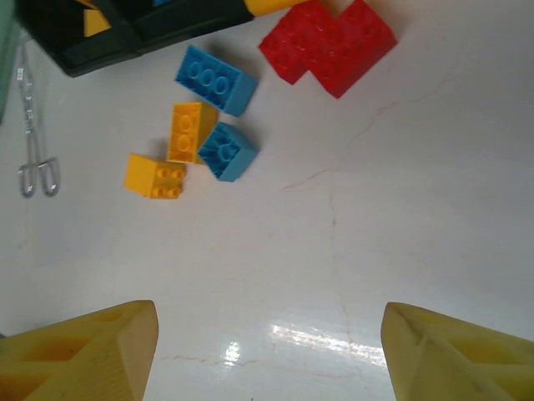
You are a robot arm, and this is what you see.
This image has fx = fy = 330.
Is the long blue brick near 215,79 slimmer than 20 mm? No
Is the small blue brick near 227,150 too wide for the robot's fingers, which open to 27 mm? Yes
With respect to the small blue brick near 227,150, what is the relative position of the long blue brick near 215,79 along the camera's left/right, up/down and forward/back axes? 8 mm left, 53 mm up, 8 mm back
